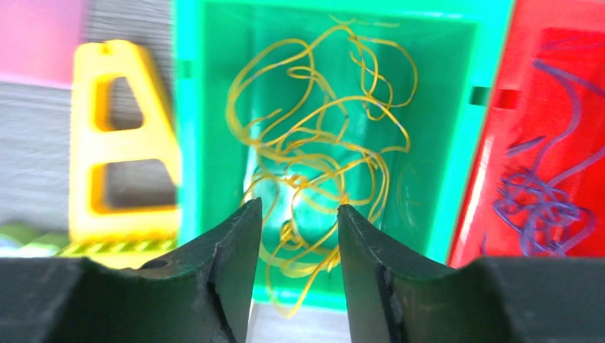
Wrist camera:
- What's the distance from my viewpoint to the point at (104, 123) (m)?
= 0.195
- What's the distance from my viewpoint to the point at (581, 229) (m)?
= 0.202
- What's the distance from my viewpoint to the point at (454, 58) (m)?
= 0.127
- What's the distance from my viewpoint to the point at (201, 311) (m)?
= 0.065
